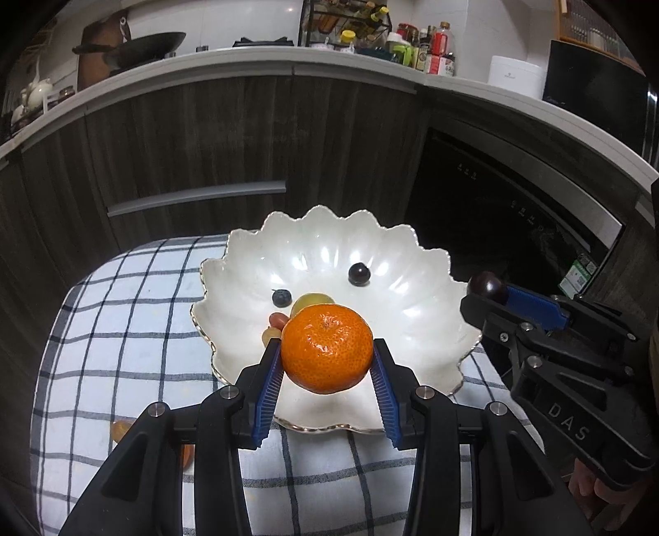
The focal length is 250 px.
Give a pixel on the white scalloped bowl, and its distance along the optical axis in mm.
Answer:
(420, 289), 296 mm

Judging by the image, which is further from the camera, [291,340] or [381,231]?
[381,231]

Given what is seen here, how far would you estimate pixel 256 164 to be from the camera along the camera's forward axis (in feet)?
2.046

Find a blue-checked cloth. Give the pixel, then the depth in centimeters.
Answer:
(124, 330), 23.3 centimeters

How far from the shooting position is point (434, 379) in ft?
0.647

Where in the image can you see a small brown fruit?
(120,430)

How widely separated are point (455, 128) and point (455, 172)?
0.123 meters

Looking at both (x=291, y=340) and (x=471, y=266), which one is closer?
(x=291, y=340)

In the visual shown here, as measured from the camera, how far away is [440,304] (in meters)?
0.269

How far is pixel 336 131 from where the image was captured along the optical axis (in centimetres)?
61.0

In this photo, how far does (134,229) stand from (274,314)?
69.3 centimetres

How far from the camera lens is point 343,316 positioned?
11.1 centimetres

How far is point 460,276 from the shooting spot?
0.611 metres

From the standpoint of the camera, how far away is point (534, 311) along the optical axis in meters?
0.114

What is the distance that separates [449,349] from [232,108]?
0.669 metres

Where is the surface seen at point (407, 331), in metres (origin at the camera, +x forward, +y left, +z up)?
(0.276, -0.094, -0.057)

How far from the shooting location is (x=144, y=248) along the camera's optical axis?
0.343m

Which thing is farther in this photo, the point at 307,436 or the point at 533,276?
the point at 533,276

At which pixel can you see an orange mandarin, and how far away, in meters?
(328,349), 0.099 meters

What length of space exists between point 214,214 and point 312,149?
1.128 feet

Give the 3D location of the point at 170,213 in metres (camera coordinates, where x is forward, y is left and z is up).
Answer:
(0.634, 0.465, 0.201)
